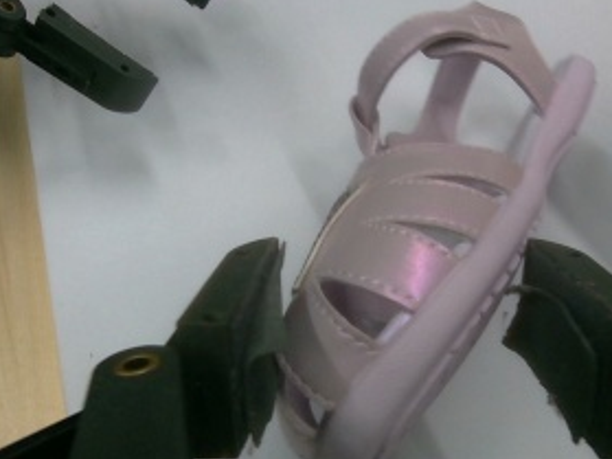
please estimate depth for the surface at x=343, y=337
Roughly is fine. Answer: approximately 105 mm
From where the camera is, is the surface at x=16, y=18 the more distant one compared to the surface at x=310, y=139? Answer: nope
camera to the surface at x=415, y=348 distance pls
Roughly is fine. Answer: approximately 99 mm
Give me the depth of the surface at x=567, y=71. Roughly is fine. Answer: approximately 160 mm
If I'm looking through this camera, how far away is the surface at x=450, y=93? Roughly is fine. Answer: approximately 176 mm
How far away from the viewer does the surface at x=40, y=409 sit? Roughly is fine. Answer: approximately 161 mm
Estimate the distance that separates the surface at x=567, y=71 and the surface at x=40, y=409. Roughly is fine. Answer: approximately 210 mm
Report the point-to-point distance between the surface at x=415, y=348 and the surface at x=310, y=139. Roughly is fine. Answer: approximately 140 mm
